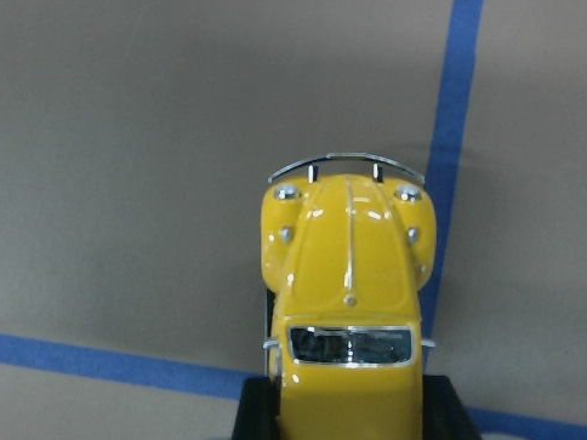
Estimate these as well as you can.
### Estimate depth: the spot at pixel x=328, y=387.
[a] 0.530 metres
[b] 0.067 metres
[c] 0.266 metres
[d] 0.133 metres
d

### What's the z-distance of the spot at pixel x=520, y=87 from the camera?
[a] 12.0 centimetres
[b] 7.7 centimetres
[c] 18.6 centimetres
c

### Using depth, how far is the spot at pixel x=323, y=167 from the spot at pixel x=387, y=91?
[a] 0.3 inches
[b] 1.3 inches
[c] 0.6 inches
b

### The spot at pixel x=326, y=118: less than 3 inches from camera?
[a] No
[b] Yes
a

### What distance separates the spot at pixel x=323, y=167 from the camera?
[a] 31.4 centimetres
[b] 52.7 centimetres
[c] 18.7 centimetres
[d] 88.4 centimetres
c

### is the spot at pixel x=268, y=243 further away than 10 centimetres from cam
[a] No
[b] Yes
b

